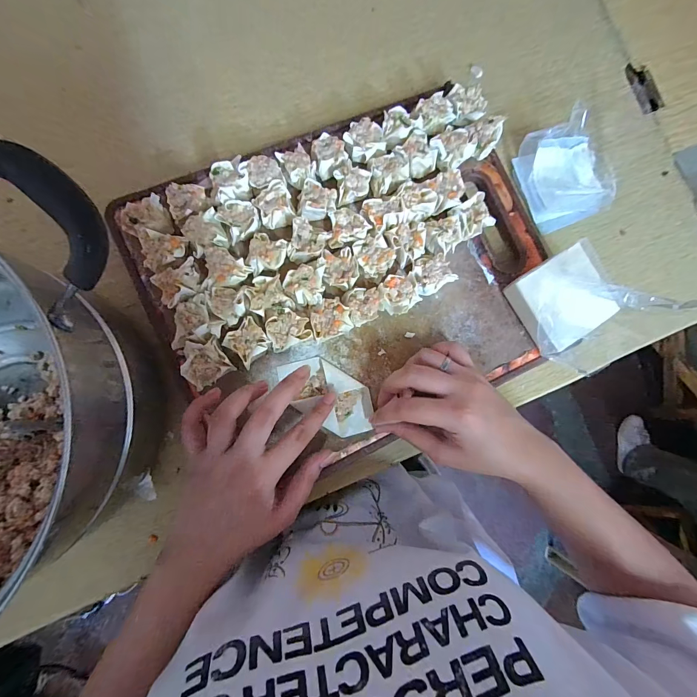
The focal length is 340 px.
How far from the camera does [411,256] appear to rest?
311 millimetres

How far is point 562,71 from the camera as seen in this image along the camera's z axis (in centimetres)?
38.4

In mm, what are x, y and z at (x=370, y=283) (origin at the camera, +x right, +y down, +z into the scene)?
(21, -62, 322)

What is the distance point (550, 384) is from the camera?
347 millimetres

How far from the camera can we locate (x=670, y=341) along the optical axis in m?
1.342

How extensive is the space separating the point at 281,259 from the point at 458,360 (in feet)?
0.587

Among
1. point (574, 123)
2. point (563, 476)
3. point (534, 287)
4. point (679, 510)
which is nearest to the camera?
point (563, 476)

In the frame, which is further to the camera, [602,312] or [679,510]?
[679,510]

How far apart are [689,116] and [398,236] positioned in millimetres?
407

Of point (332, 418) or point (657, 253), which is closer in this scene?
point (332, 418)

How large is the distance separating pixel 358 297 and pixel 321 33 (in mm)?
292

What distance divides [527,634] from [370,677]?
0.091 metres

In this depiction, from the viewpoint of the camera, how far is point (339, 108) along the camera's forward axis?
1.163 feet

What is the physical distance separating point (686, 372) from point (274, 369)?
5.699 ft

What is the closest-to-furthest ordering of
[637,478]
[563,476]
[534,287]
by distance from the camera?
[563,476], [534,287], [637,478]

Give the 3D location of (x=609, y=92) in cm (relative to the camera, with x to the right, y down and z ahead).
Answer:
(30.1, -29.5, 38.8)

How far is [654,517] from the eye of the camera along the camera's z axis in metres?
1.255

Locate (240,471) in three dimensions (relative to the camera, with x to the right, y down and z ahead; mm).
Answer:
(-77, 88, 240)

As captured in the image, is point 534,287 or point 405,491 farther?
point 405,491

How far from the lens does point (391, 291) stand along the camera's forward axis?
303mm

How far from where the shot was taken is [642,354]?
1436mm

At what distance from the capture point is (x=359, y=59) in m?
0.358

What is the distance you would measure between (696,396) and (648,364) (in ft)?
0.611
